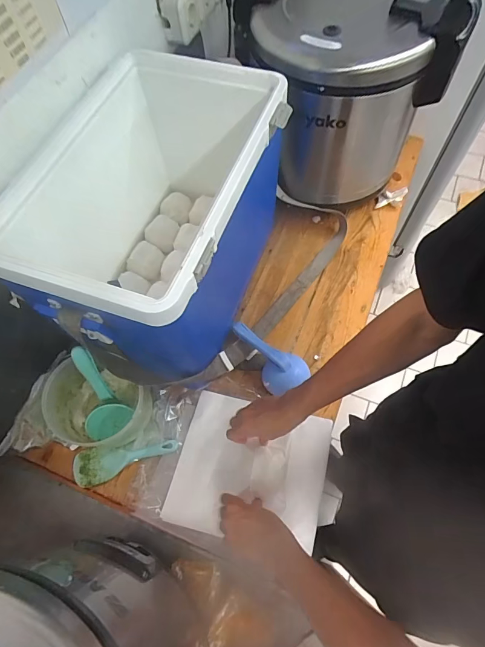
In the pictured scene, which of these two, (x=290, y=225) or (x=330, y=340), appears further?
(x=290, y=225)

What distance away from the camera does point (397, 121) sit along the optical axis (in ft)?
2.446

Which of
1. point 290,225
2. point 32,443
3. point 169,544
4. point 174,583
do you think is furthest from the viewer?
point 290,225

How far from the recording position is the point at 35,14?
539mm

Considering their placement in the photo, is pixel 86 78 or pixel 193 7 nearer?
pixel 86 78

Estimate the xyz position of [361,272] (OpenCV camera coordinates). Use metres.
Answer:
(0.275, -0.115, 0.847)

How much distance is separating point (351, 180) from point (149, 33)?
502mm

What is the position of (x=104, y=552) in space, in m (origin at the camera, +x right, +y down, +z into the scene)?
(-0.178, 0.297, 0.448)

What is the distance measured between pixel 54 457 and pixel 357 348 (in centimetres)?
58.4

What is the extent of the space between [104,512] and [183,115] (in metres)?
0.739

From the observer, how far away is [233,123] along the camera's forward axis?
72.3 cm

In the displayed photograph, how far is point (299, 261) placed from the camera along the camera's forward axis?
881 mm

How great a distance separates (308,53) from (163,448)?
2.472ft

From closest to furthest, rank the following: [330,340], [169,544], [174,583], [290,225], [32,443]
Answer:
[174,583] → [169,544] → [32,443] → [330,340] → [290,225]

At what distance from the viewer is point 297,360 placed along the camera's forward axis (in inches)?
27.99

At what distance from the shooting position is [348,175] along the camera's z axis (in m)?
0.830

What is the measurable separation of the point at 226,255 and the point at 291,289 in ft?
0.671

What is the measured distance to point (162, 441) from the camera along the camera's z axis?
685 millimetres

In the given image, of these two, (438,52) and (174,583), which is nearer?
(174,583)

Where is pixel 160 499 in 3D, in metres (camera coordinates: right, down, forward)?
(-0.147, 0.319, 0.633)

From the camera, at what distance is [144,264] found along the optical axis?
0.785 m

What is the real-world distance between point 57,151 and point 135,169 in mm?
206

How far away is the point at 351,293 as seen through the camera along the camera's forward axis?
0.826 meters
